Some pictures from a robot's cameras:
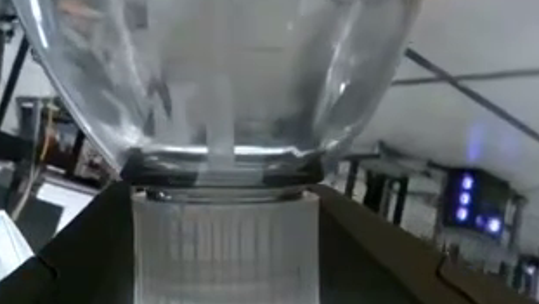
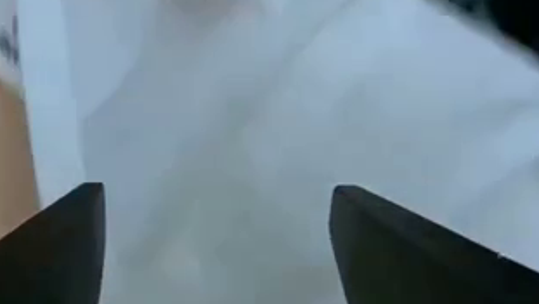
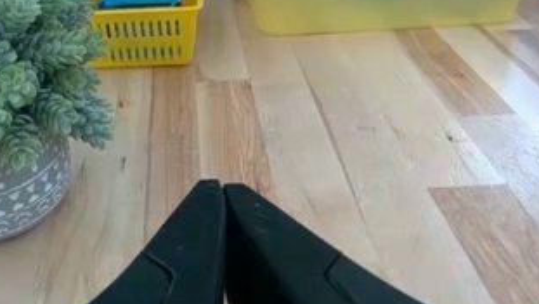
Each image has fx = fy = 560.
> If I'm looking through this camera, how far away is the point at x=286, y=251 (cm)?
7.7cm
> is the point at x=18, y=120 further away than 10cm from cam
yes
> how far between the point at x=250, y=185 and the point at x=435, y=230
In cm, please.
10.4cm
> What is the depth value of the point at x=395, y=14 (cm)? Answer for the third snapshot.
52.6cm
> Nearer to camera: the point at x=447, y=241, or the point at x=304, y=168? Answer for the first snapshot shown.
the point at x=304, y=168
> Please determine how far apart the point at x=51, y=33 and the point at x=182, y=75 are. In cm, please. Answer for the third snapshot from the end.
2.4cm
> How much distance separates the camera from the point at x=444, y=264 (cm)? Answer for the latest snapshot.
29.9cm
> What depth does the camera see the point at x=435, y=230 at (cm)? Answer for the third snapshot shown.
31.8cm
